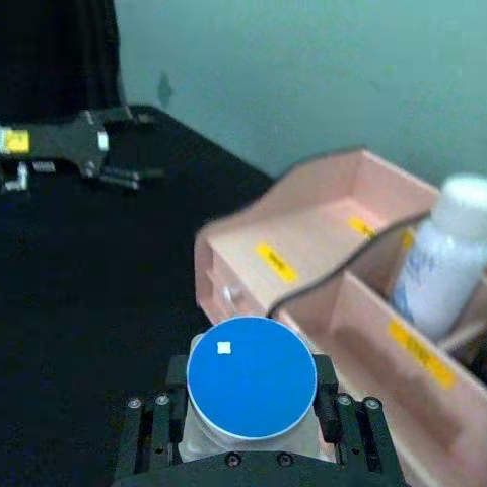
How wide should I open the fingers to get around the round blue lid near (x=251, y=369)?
Approx. 0.046 m
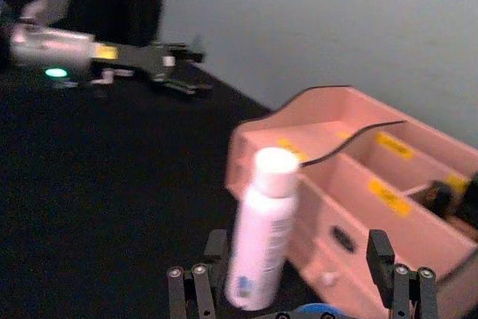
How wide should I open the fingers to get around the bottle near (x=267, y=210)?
Approx. 0.043 m
